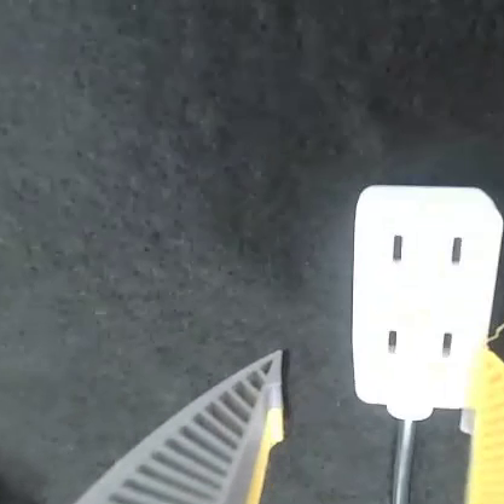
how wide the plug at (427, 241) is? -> To grasp the plug at (427, 241), the gripper must open about 2.9 centimetres.
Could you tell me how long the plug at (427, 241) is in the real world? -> Physically, the plug at (427, 241) is about 5.3 centimetres in length.
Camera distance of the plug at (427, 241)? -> The plug at (427, 241) lies at roughly 11.1 centimetres from the camera.
